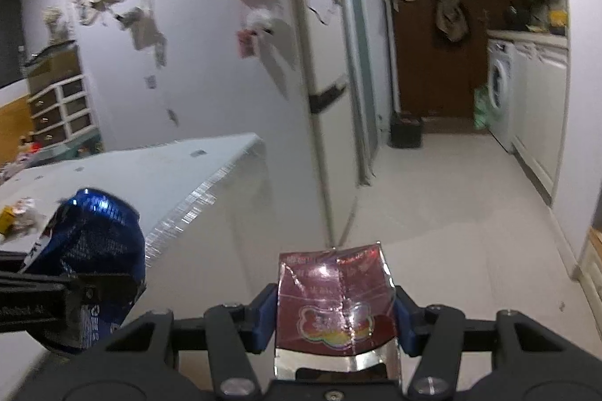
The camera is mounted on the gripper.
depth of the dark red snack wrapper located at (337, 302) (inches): 4.9
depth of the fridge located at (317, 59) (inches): 43.0
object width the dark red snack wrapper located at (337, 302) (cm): 4.5
